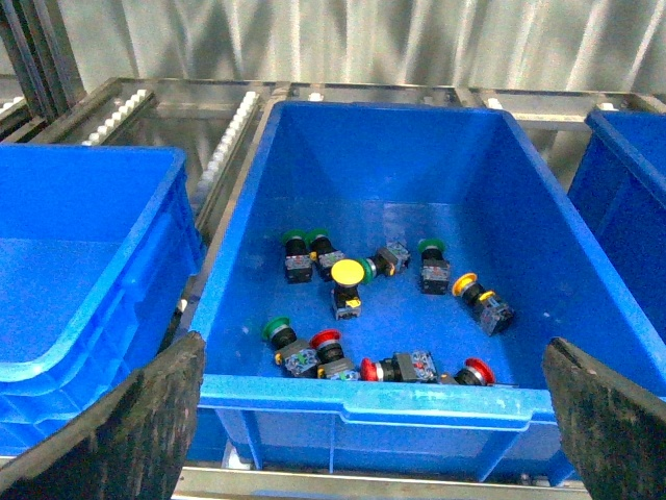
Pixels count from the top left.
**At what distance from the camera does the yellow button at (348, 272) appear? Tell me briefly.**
Close to 550 mm.

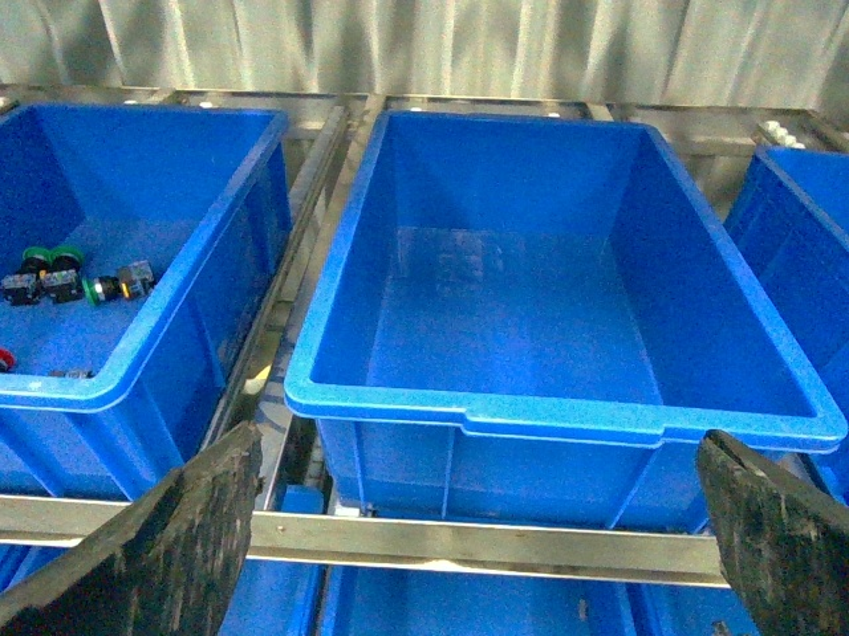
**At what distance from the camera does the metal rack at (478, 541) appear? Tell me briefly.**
Close to 411 mm.

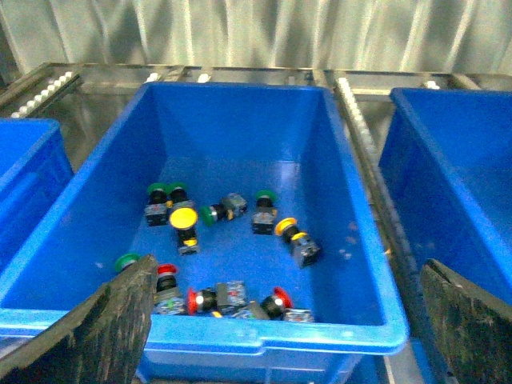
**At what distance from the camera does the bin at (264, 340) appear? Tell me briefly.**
Close to 235 mm.

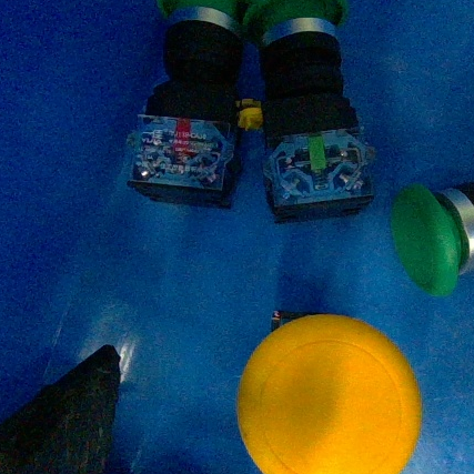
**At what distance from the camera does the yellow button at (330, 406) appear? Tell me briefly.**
Close to 88 mm.

